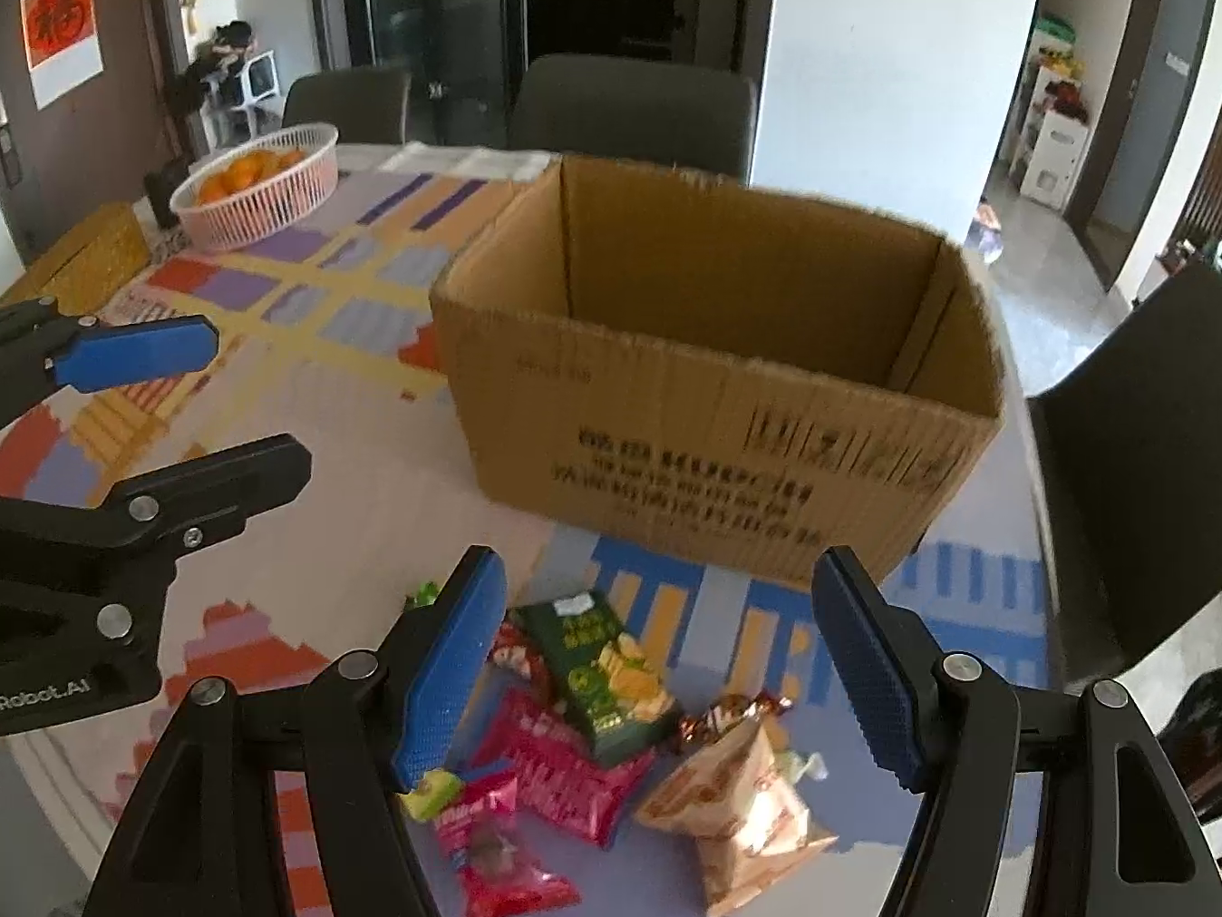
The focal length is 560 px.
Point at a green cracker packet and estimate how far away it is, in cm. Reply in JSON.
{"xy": [617, 705], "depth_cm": 22.1}
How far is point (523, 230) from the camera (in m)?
0.28
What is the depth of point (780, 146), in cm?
128.5
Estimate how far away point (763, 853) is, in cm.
16.8
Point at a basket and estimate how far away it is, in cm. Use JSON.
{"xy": [225, 226], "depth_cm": 49.6}
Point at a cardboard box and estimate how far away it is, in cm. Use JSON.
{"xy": [688, 365], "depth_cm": 19.3}
